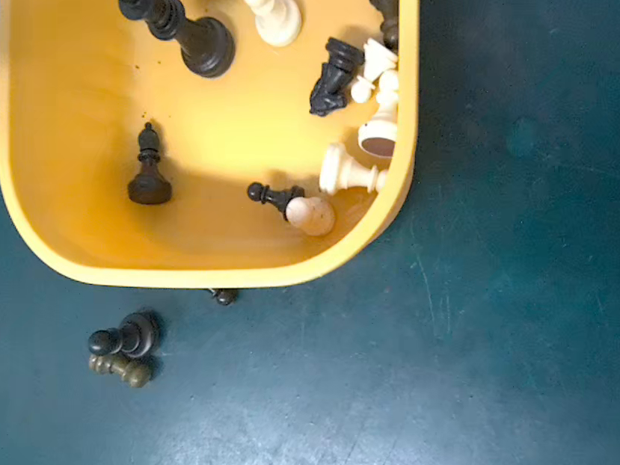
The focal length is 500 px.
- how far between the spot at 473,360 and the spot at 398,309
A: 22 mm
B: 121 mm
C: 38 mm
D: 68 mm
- C
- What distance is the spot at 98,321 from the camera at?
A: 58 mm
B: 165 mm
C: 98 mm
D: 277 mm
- D
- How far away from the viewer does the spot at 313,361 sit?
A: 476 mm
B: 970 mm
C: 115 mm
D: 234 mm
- D
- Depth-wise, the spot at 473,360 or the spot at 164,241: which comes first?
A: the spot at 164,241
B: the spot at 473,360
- B
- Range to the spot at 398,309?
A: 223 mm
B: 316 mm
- A
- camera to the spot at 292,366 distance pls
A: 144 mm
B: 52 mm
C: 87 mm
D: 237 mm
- D
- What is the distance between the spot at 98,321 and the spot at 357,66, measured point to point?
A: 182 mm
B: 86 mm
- A
